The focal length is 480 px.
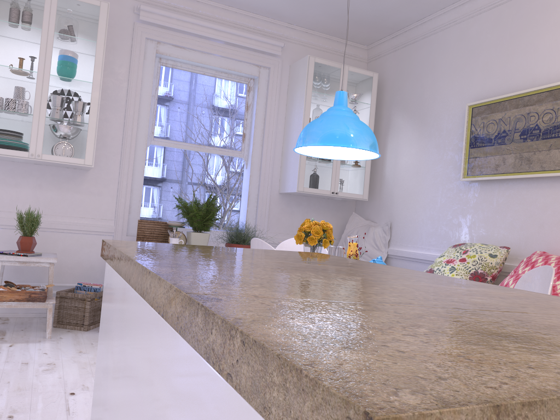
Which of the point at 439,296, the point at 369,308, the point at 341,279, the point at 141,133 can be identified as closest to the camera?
the point at 369,308

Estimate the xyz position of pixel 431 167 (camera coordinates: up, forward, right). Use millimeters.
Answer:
(383, 4322, 1347)

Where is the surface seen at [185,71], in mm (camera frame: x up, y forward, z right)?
(1321, 4638, -902)

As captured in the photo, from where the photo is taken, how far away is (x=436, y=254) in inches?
164

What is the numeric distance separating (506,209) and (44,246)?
3.65m

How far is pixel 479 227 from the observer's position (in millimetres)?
3776

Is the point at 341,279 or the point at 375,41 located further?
the point at 375,41

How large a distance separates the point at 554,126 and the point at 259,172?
2.62 metres

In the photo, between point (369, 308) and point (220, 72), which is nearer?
point (369, 308)

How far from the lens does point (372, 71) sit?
527cm

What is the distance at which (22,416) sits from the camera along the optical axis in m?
2.09

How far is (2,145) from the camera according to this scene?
138 inches

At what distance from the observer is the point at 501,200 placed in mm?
3622

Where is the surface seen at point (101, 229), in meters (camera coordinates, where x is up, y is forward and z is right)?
(-0.17, 4.16, -1.53)

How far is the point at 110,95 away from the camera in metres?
4.21

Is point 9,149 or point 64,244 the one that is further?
point 64,244

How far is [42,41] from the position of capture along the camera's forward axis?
11.9 feet

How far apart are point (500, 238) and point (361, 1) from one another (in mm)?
2336

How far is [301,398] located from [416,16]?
4.75m

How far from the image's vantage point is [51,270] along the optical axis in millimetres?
3510

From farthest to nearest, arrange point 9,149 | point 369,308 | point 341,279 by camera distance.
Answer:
point 9,149, point 341,279, point 369,308

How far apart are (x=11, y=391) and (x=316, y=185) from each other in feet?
10.00

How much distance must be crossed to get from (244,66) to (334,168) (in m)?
1.34
